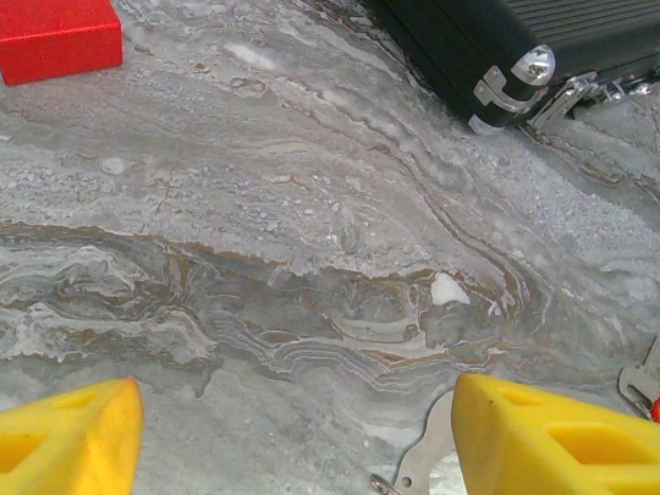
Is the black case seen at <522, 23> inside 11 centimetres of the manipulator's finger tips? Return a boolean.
False
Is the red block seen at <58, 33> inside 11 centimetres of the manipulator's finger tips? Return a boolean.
False
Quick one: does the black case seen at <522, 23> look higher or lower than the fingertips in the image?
Higher
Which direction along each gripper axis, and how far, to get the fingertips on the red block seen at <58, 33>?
Left: 11.4 centimetres; up: 5.5 centimetres; forward: 17.5 centimetres
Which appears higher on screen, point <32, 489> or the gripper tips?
The gripper tips
